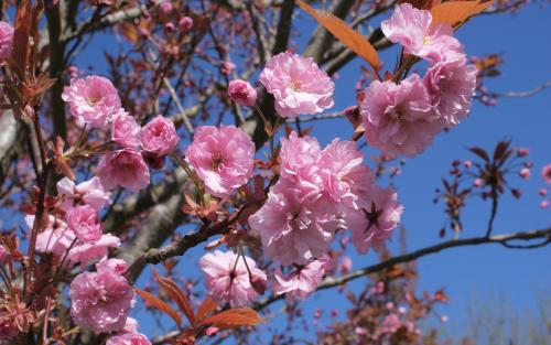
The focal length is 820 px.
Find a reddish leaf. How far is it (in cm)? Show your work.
Pixel: (234, 319)
Opposite edges: (202, 322), (259, 316)
Size in the image = √((259 - 202)² + (322 - 316)²) = 57 px
True size ≈ 3.9 cm
Distance = focal length · true size / size in the image = 820 · 3.9 / 57 = 56.1 cm
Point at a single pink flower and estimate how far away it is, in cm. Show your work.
Pixel: (294, 224)
Opposite edges: (250, 216), (335, 229)
Size in the image = √((335 - 250)² + (229 - 216)²) = 86 px
True size ≈ 4.9 cm
Distance = focal length · true size / size in the image = 820 · 4.9 / 86 = 46.7 cm
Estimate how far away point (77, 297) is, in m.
0.56
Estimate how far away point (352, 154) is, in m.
0.46
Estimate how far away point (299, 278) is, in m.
0.60
